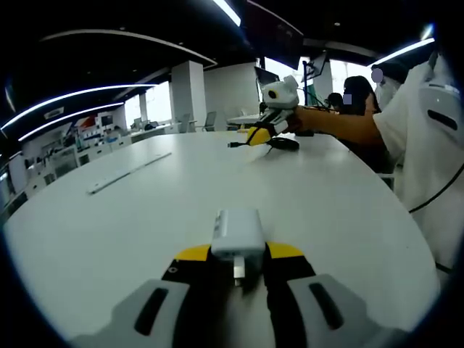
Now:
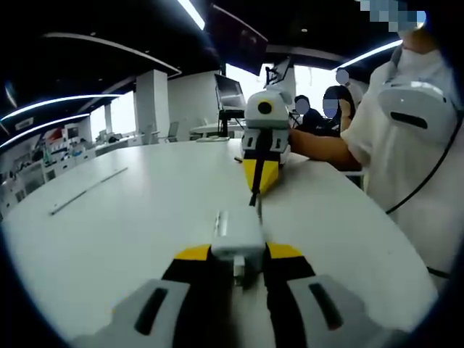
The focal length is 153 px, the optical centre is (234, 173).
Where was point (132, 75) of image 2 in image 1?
[167, 66]
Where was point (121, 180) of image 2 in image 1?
[166, 163]
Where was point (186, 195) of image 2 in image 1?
[235, 178]
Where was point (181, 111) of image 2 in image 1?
[218, 101]
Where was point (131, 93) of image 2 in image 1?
[166, 83]
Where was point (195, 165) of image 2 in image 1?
[240, 153]
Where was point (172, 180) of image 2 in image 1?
[219, 165]
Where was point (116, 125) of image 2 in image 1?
[151, 114]
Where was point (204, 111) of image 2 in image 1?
[242, 102]
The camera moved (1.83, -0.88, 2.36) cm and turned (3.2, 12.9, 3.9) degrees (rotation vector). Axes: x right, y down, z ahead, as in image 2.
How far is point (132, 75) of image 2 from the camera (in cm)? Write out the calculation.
In image 1: (167, 66)
Lens distortion: too large to triangulate
Depth by eye ~ 314.0 cm
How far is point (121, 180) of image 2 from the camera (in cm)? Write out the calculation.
In image 1: (166, 163)
Lens distortion: too large to triangulate
Depth by eye ~ 29.5 cm
